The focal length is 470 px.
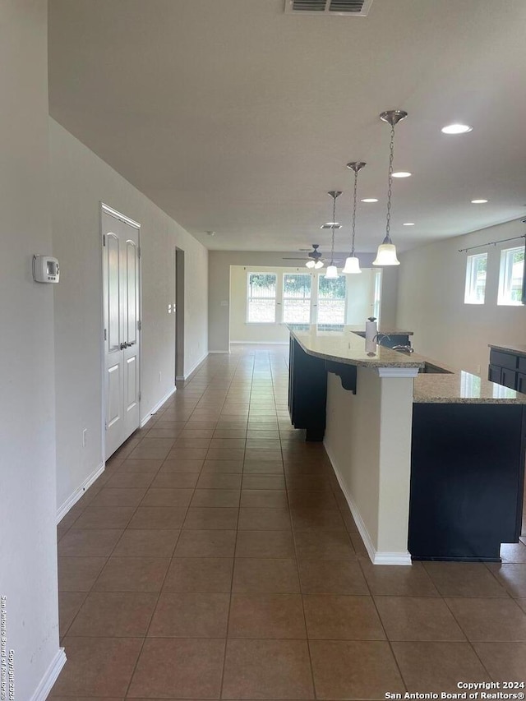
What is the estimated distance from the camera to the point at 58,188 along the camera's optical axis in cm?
281

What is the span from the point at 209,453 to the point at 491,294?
452 centimetres

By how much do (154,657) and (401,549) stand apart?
1304mm

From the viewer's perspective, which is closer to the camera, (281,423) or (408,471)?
(408,471)

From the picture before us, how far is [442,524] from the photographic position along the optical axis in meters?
2.46

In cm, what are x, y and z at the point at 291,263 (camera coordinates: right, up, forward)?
(63, 194, 1055)

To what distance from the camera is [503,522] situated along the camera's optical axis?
8.04 feet

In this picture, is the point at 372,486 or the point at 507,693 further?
the point at 372,486

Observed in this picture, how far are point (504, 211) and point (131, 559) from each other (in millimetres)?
5260

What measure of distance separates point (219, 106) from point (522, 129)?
5.85 feet

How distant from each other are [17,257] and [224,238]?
708 cm

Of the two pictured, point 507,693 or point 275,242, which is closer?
point 507,693

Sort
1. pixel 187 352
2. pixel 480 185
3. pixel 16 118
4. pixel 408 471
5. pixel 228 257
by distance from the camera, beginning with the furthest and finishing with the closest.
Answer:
1. pixel 228 257
2. pixel 187 352
3. pixel 480 185
4. pixel 408 471
5. pixel 16 118

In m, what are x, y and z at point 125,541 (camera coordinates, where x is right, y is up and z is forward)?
(-0.77, -1.06, 2.64)

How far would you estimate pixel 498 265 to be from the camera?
20.2 ft

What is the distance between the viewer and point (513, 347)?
193 inches

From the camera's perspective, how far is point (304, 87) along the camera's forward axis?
7.47 feet

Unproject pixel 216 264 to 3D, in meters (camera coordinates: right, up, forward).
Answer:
(-1.03, 1.92, 10.54)

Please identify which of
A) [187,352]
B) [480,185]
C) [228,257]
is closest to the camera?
[480,185]

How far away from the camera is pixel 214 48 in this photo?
1933mm

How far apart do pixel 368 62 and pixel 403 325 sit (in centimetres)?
862

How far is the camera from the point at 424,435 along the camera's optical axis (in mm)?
2426

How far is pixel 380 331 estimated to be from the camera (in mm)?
5766
